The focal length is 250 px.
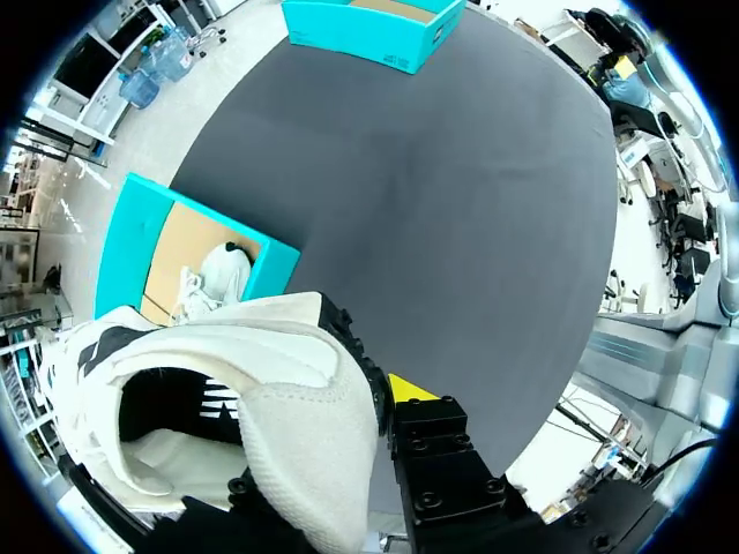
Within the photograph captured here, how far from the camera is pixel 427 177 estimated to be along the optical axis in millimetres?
362

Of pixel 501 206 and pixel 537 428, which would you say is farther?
pixel 537 428

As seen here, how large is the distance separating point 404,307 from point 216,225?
1.109 feet

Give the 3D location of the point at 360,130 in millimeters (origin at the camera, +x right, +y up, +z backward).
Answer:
(-11, 255, -352)

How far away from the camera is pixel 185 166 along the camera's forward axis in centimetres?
33.6

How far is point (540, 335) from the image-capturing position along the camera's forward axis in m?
0.39

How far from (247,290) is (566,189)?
0.62m

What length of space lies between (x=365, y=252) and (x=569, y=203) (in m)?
0.47

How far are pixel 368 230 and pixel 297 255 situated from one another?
0.11 metres

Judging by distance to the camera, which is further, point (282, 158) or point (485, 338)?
point (485, 338)

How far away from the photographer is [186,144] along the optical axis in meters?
0.33

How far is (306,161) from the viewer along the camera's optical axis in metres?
0.35

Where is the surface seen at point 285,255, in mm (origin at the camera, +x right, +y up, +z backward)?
(-104, 35, -298)

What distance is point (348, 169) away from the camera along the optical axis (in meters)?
0.35

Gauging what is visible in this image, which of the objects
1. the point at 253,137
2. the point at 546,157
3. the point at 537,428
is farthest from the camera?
the point at 537,428

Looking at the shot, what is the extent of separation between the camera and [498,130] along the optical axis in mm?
365

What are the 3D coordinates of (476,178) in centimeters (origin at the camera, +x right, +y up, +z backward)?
(18.9, 18.2, -36.7)

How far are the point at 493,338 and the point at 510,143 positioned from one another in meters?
0.38

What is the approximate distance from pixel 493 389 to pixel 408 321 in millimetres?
231

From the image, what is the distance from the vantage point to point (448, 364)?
0.38m

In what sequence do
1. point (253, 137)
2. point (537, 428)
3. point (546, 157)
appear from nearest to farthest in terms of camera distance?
point (253, 137) < point (546, 157) < point (537, 428)

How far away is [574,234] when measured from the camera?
1.263 feet
